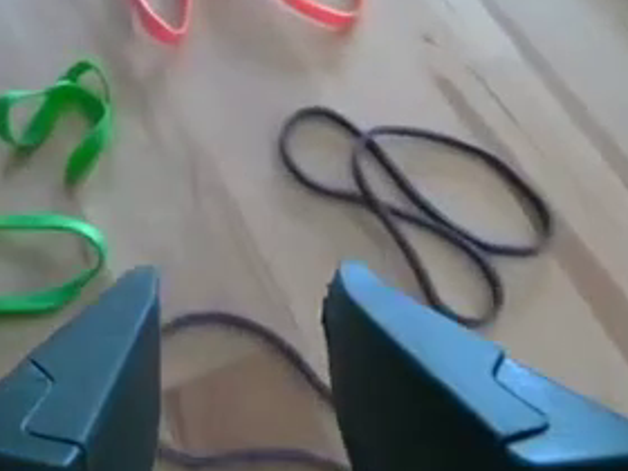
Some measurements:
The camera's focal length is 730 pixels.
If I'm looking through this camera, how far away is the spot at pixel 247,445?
about 185 millimeters
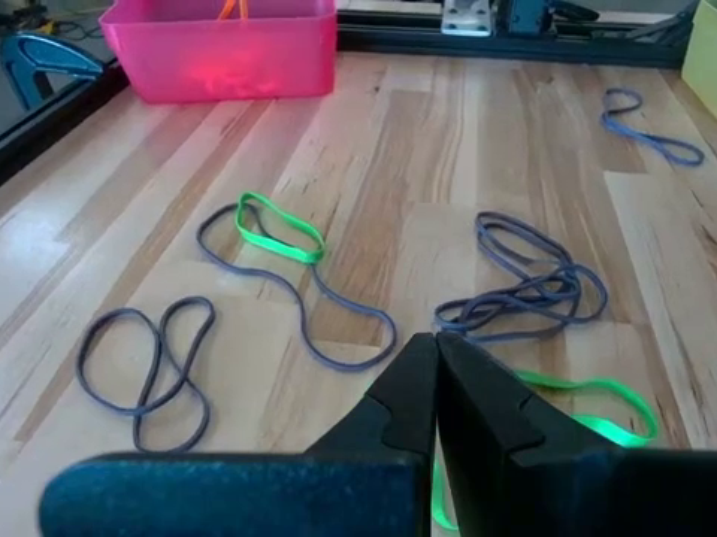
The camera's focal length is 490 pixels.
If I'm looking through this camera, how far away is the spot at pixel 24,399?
about 218 millimeters
